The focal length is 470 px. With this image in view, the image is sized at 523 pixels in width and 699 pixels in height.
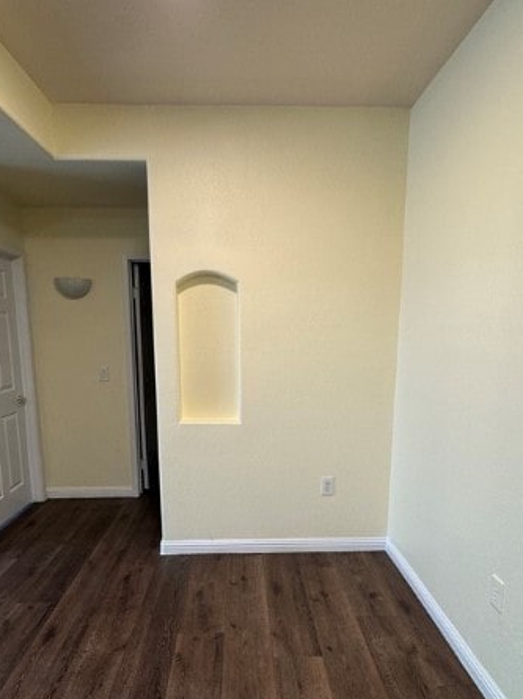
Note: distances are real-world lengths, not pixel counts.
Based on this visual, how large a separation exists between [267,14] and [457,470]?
2036mm

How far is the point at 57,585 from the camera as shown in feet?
8.28

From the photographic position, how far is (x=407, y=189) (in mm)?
2909

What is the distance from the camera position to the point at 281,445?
292 cm

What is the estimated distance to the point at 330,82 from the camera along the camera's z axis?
2.64m

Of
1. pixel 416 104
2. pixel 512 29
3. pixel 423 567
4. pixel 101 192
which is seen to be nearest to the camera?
pixel 512 29

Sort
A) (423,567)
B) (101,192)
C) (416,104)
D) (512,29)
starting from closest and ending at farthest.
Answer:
(512,29) < (423,567) < (416,104) < (101,192)

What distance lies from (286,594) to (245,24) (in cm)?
268

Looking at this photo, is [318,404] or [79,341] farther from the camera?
[79,341]

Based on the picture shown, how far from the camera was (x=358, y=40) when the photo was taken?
2294 millimetres

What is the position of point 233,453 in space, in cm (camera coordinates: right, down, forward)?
(-18, 68, 291)

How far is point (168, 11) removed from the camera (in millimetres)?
2082

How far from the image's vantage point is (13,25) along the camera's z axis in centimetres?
218

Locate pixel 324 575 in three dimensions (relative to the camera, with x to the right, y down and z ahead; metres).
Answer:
(0.38, 1.38, 2.63)

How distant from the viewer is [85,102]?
9.34 feet

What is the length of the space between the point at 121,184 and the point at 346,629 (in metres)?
3.04

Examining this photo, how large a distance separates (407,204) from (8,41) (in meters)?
2.10

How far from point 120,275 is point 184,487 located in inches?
77.1

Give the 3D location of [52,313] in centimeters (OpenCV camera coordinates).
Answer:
(-173, -25, 397)

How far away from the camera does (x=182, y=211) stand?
287cm

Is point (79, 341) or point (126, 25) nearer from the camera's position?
point (126, 25)

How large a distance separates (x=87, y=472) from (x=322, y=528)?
7.30 feet

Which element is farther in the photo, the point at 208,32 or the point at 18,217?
the point at 18,217
